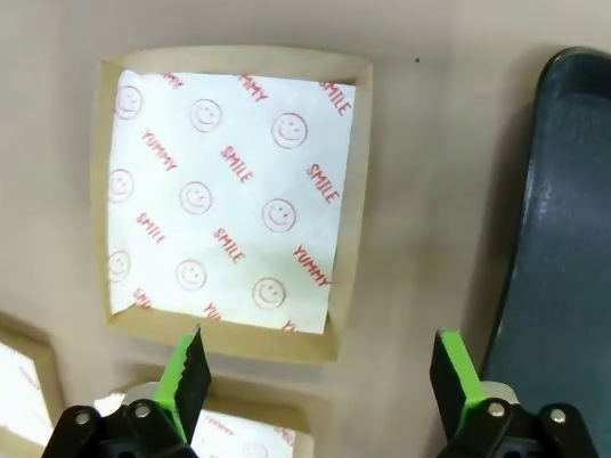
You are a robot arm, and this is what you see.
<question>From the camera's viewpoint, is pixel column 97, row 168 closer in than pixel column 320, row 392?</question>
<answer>yes</answer>
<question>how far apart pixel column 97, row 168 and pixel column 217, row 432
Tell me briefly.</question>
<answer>~18.7 centimetres</answer>
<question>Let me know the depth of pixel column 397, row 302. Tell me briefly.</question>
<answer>About 21.9 centimetres.</answer>
